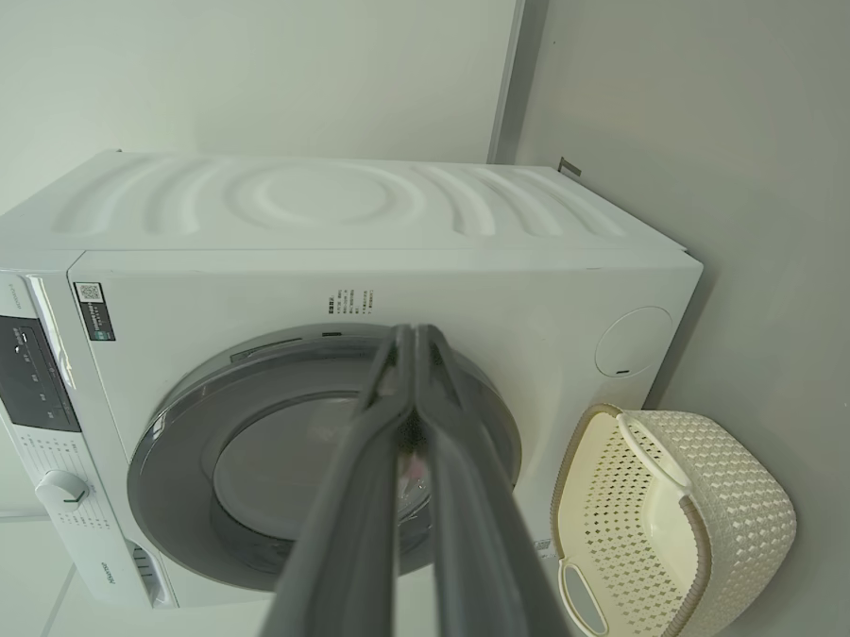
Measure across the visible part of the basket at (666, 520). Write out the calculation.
Real size ≈ 29.4 cm
Opposite edges: (552, 520), (795, 520)
Size in the image = 795 - 552 = 243 px
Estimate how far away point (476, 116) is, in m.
0.998
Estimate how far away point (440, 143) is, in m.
1.022
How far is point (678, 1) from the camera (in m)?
0.617
